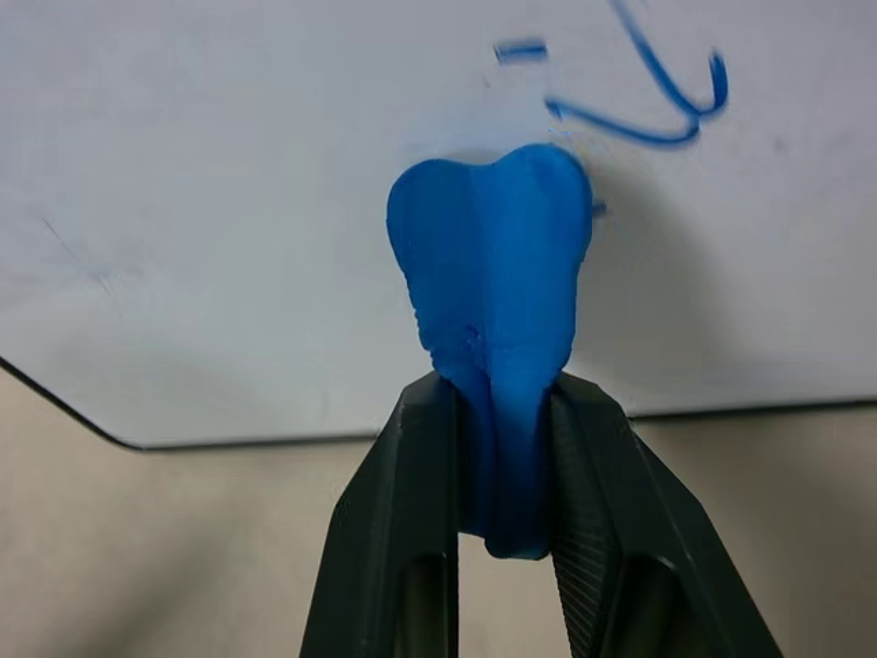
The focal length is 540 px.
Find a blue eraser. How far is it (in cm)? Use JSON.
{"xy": [488, 239], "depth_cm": 8.8}
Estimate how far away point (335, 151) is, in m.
0.094
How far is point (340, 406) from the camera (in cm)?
15.3
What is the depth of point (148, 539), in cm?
18.5
